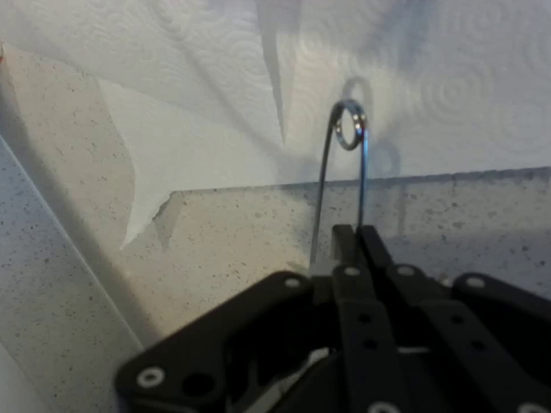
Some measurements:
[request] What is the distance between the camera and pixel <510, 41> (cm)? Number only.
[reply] 14.9
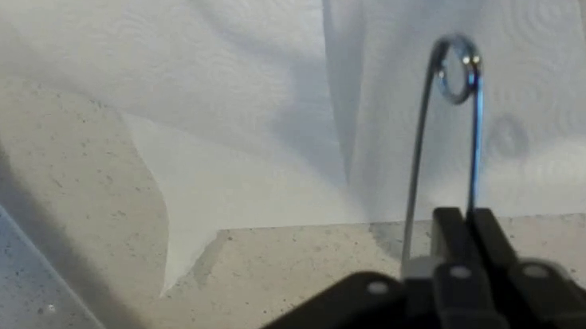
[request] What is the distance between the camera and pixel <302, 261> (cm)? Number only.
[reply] 37.0
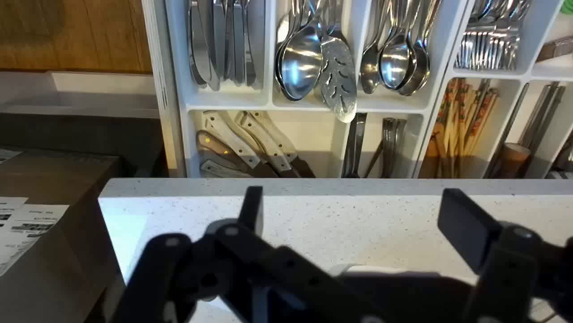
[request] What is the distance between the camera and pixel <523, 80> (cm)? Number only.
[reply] 47.7
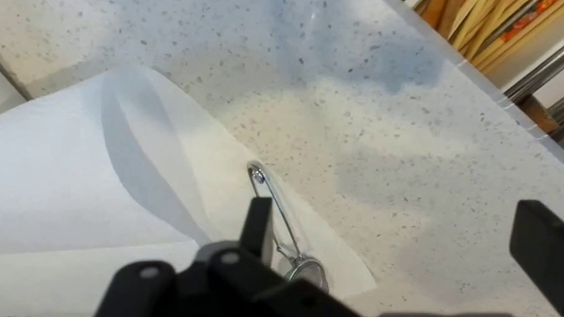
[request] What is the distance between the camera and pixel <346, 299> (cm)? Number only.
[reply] 42.4
